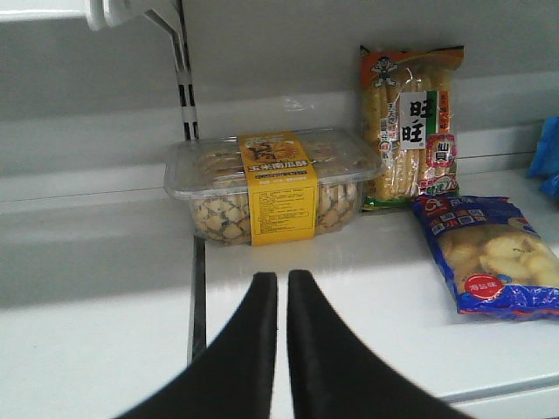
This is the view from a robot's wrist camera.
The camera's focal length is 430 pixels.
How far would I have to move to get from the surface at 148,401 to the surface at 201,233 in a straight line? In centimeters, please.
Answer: 43.6cm
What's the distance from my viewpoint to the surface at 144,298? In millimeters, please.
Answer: 432mm
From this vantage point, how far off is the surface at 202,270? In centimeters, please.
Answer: 47.5cm
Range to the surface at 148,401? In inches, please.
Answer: 2.4in
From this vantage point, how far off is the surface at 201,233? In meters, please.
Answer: 0.491m
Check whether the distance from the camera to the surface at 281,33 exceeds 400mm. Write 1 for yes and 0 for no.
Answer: 1
